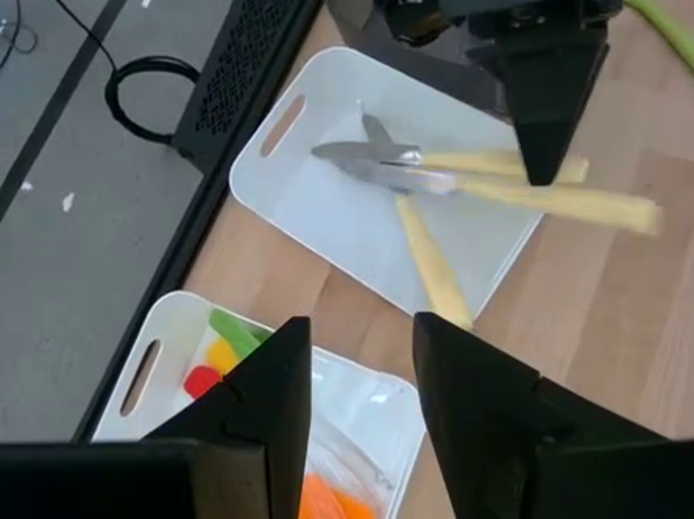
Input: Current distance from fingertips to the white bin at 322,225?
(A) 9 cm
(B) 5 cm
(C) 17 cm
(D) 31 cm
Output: D
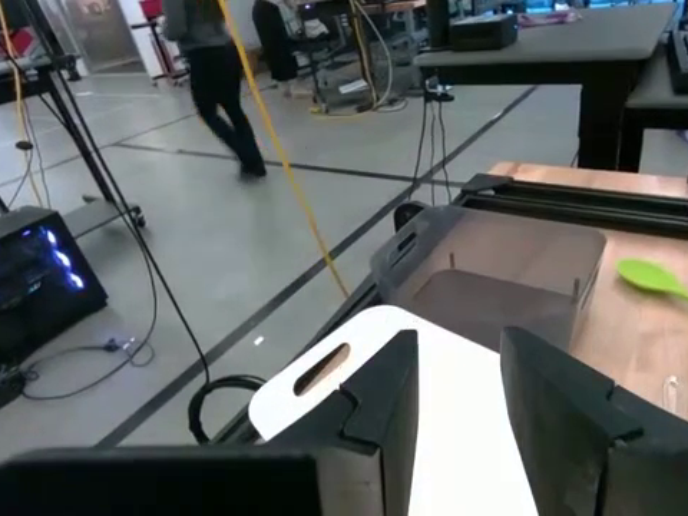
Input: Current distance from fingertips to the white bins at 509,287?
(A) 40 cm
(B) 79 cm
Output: A
